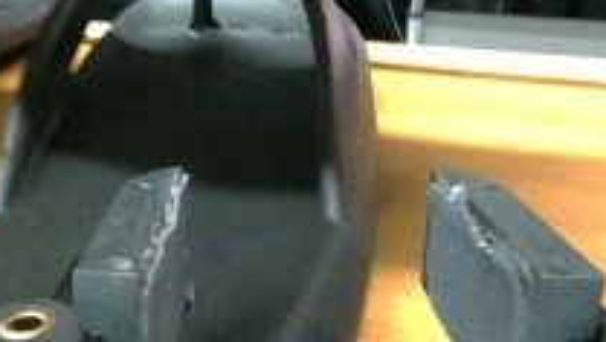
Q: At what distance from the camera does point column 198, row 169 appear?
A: 18.7 centimetres
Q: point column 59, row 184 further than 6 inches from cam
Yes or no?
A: yes
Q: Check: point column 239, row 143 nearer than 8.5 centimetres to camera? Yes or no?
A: no
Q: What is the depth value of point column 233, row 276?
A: 13.9 centimetres
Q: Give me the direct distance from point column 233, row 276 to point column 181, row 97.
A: 10.2 centimetres
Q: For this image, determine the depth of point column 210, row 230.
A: 16.2 centimetres
